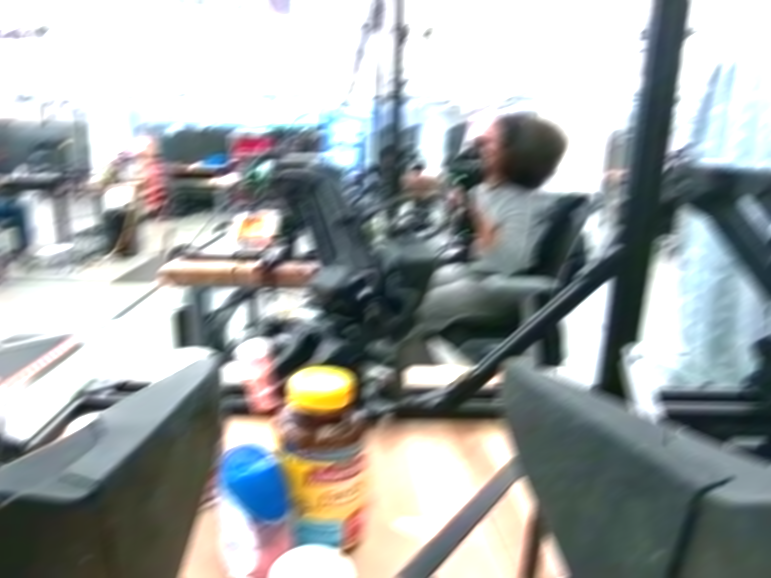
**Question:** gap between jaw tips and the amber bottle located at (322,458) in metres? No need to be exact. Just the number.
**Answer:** 0.29

